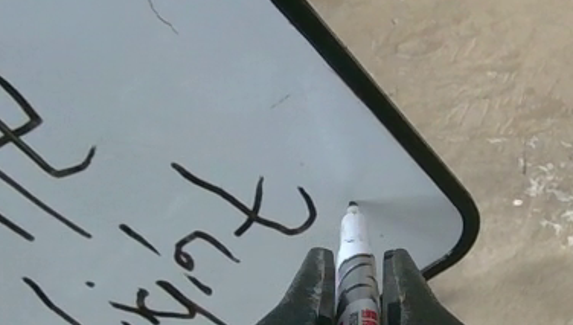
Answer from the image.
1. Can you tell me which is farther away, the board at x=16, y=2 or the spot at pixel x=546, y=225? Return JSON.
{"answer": "spot at pixel x=546, y=225"}
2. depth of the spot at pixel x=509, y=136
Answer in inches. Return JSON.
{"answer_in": 9.8}
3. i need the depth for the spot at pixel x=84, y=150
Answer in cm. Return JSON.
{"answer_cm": 18.9}
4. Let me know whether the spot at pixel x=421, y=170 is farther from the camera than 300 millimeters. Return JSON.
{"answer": false}
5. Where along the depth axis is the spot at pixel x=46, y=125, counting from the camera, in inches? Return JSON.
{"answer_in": 7.2}
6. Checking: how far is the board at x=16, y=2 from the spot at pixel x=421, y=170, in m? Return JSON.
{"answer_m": 0.116}
